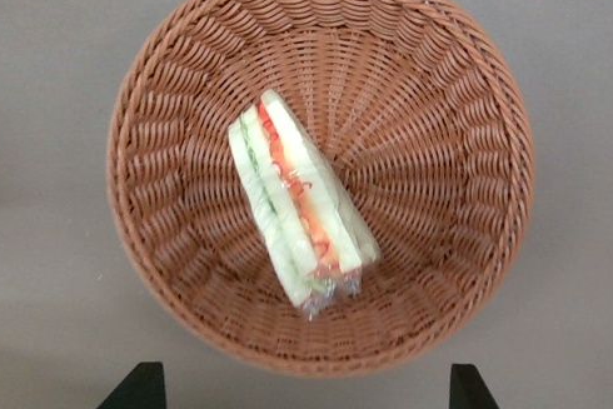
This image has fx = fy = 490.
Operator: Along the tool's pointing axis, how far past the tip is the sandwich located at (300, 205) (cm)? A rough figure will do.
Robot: 13 cm.
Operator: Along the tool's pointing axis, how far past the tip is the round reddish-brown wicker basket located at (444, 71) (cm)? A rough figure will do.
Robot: 20 cm.
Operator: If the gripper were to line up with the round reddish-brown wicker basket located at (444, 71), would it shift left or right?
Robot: Right.
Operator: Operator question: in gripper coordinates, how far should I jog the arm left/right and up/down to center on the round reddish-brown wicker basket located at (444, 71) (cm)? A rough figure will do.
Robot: Right: 8 cm, then up: 12 cm.
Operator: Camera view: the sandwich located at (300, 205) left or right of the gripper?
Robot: Left.
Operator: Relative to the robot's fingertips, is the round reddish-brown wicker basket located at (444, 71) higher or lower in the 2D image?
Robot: Higher.
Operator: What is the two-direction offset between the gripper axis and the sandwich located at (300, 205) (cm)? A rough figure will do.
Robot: Left: 1 cm, then up: 4 cm.
